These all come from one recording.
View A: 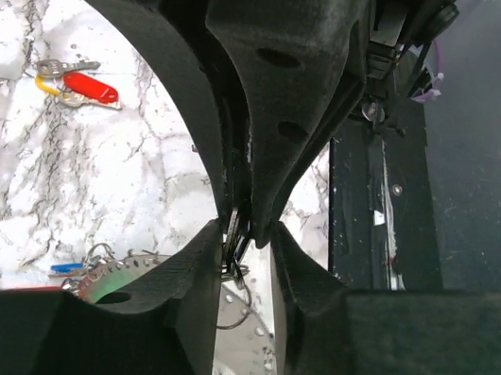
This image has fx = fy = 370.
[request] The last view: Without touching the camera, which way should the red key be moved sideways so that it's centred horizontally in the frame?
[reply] right
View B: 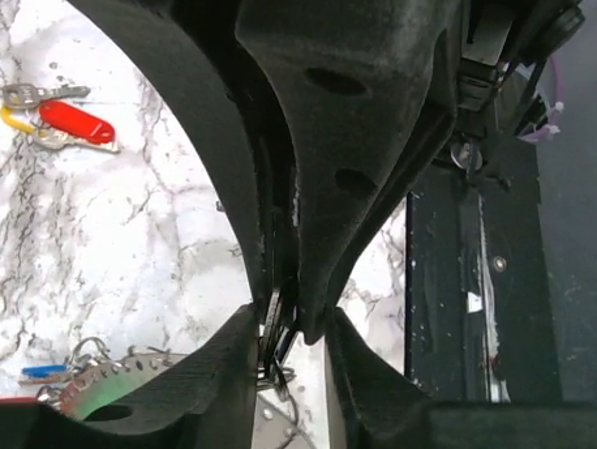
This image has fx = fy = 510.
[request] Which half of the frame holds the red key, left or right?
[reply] left
